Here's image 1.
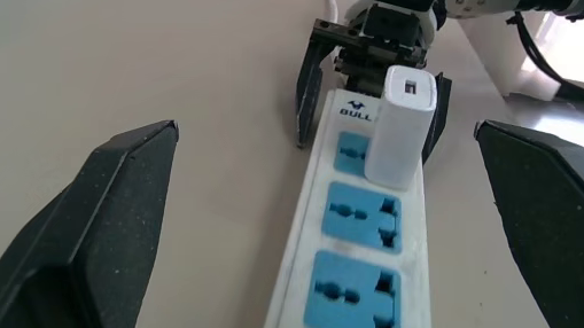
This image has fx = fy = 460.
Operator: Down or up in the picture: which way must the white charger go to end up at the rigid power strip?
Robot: down
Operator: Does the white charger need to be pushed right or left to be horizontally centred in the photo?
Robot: left
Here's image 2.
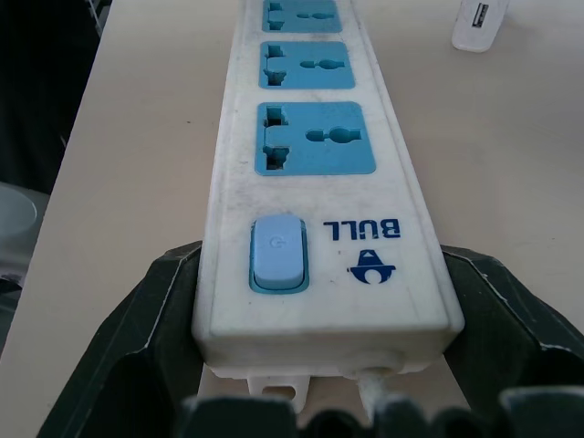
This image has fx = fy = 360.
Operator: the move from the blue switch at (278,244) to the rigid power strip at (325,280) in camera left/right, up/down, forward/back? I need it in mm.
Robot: right: 10 mm / down: 7 mm / back: 2 mm
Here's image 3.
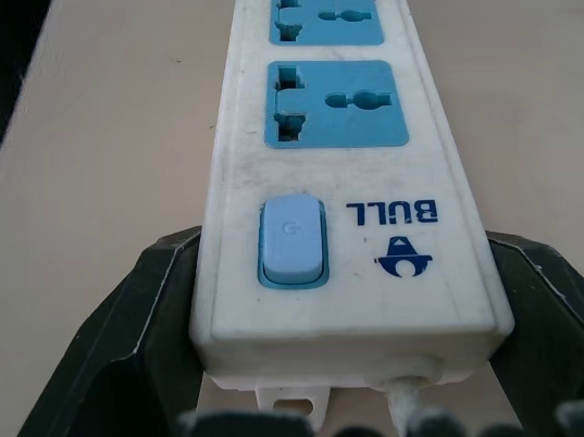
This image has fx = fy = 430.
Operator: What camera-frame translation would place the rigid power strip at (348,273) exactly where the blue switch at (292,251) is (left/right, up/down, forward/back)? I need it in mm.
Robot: left: 10 mm / up: 4 mm / back: 0 mm
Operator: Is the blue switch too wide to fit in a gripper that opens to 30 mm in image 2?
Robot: no
